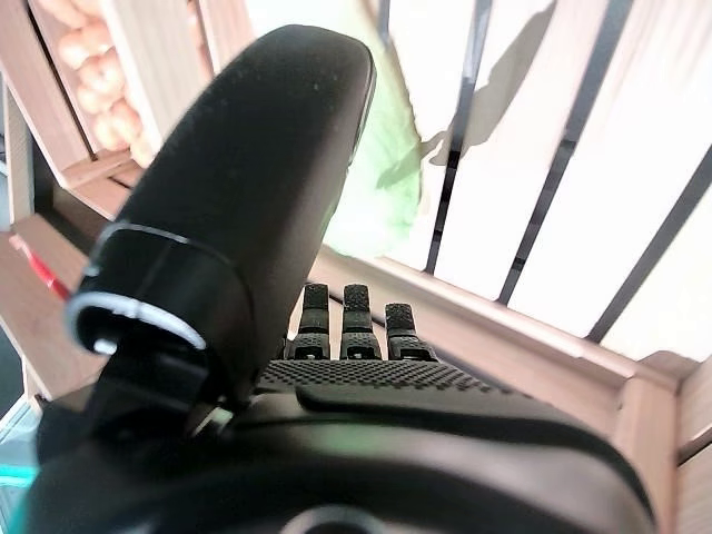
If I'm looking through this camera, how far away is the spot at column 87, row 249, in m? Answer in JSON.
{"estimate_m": 0.498}
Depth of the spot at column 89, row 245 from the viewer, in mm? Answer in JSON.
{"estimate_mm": 506}
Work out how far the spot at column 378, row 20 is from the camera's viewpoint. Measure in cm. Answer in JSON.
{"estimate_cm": 25.9}
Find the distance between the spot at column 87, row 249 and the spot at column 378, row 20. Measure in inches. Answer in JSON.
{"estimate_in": 19.3}
